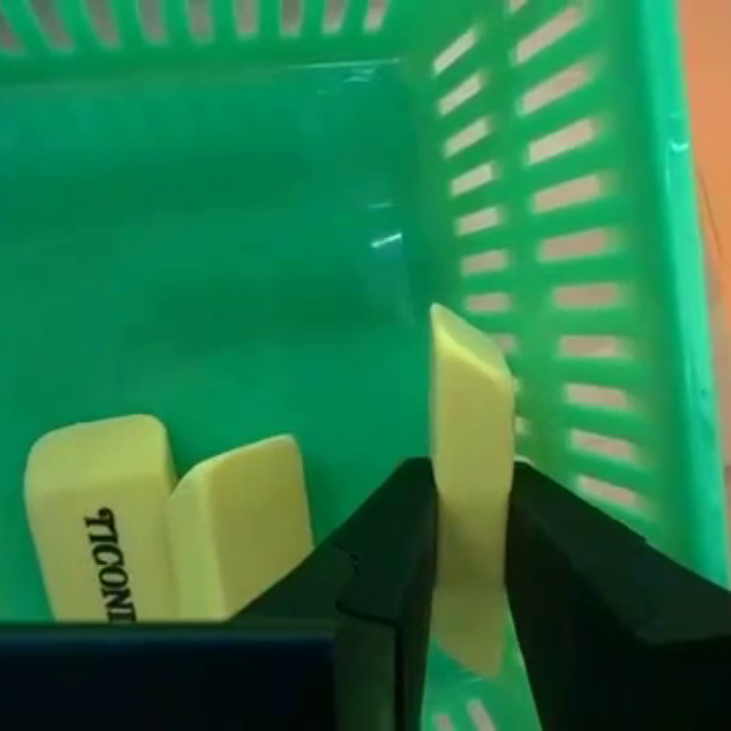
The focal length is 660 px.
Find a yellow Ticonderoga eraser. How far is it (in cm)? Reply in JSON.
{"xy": [82, 537], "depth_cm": 11.1}
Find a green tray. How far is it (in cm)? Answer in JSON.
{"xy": [118, 206], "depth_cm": 11.7}
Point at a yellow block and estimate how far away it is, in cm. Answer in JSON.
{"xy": [470, 368], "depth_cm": 8.6}
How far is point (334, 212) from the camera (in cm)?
12.5
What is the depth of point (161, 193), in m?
0.118
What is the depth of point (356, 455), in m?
0.130
